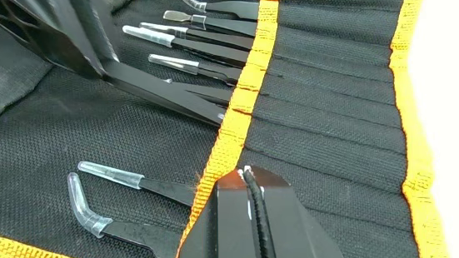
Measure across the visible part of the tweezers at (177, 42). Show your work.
Physical size ≈ 6.2 cm
Opposite edges: (122, 28), (246, 60)
Size in the image = sqrt((246 - 122)^2 + (60 - 28)^2) = 128 px
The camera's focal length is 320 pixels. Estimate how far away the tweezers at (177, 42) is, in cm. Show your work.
Depth = focal length * physical size / size in the image = 320 * 6.2 / 128 = 15.5 cm
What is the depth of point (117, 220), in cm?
10.1
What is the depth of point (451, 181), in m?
0.111
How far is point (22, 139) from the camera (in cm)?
11.9
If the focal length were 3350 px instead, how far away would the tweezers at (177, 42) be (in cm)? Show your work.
Depth = focal length * physical size / size in the image = 3350 * 6.2 / 128 = 162.3 cm
